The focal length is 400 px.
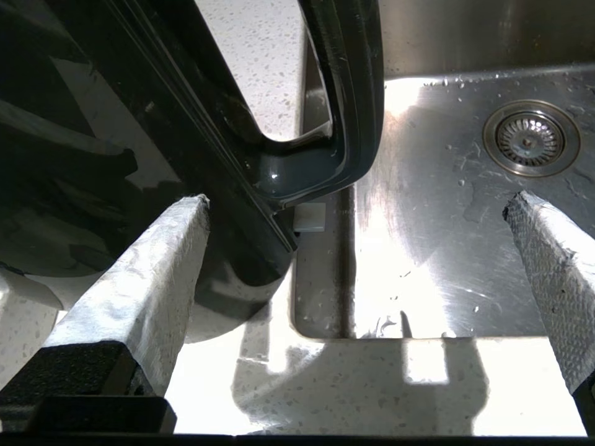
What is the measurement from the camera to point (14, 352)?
245 millimetres

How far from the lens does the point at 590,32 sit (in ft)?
1.525

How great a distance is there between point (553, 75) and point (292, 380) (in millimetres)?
536

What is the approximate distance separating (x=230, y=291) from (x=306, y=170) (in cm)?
8.2

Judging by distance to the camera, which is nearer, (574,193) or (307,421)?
(307,421)

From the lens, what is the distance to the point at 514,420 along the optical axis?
19.7cm

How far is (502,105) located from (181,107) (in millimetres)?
507

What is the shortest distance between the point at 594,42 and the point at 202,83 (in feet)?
1.824

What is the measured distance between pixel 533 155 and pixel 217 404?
46.8cm

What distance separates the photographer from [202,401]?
23.0cm

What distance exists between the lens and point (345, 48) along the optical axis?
115 millimetres

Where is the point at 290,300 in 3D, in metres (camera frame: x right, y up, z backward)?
(-0.004, -0.049, -0.251)

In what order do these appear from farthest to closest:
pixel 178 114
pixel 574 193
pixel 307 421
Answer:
pixel 574 193 > pixel 307 421 > pixel 178 114

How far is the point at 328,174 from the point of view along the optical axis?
166mm

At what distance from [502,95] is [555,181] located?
140 millimetres

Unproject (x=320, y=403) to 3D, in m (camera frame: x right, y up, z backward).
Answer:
(0.013, -0.100, -0.220)

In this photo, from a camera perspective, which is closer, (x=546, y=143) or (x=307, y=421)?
(x=307, y=421)

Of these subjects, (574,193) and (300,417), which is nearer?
(300,417)

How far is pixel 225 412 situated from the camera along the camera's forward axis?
22.7 cm

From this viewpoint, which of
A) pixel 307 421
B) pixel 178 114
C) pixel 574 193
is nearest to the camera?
pixel 178 114

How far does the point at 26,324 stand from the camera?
0.253 m

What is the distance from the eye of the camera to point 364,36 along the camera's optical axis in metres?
0.114

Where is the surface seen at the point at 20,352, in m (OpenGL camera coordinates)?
(-0.165, -0.077, -0.247)
